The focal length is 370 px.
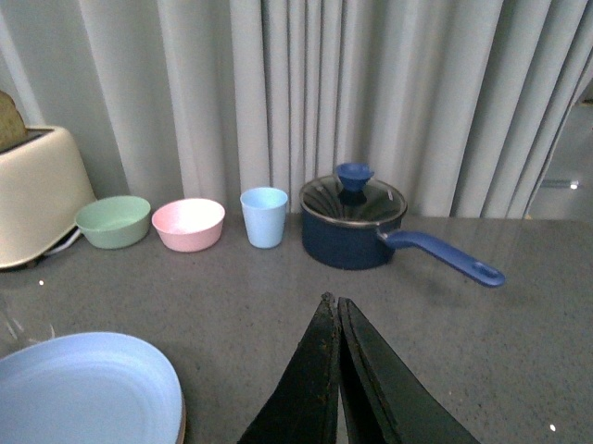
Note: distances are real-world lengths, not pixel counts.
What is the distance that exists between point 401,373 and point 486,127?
2.176ft

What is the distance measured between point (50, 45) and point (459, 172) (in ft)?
2.44

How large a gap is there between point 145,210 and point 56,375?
0.34 m

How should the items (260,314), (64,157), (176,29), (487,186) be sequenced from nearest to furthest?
(260,314) → (176,29) → (64,157) → (487,186)

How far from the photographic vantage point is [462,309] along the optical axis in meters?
0.50

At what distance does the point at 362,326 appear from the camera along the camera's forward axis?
8.6 cm

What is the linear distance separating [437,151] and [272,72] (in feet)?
1.06

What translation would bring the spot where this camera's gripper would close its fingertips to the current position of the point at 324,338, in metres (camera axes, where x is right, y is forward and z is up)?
(-0.002, -0.020, -0.002)

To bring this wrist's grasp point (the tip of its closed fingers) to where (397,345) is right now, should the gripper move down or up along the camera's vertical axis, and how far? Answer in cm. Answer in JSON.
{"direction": "down", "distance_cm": 12.1}

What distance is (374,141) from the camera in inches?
26.45

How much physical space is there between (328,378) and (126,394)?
1.213 ft

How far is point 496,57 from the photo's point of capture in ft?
1.89

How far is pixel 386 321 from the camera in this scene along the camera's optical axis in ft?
1.56

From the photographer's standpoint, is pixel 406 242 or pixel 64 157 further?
pixel 64 157

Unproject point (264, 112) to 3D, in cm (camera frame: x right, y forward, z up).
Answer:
(-5.4, 61.7, 19.1)

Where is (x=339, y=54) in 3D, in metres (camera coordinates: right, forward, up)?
(0.067, 0.574, 0.270)

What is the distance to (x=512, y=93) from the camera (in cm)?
58.1

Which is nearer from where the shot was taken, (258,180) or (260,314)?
(260,314)

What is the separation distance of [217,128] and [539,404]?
0.60 metres

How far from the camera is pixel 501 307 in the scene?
501 mm

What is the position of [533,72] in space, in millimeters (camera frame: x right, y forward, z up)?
(368, 568, 240)

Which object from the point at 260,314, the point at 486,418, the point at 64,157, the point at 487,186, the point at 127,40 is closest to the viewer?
the point at 486,418

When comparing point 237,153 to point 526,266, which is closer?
point 526,266

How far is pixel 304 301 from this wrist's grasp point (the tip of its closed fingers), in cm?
41.5

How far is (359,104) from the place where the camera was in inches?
24.76

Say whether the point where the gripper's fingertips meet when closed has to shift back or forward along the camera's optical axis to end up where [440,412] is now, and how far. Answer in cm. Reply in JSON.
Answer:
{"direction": "back", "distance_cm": 3.9}

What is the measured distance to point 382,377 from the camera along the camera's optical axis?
69mm
